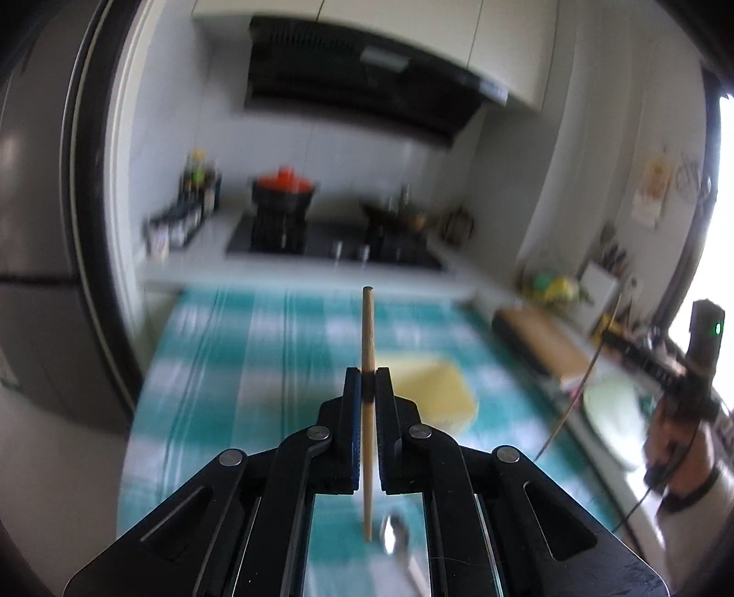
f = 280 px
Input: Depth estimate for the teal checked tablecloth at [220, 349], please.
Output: about 20.1 inches
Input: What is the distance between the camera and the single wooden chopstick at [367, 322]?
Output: about 5.4 inches
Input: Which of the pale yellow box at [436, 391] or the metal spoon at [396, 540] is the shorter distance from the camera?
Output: the metal spoon
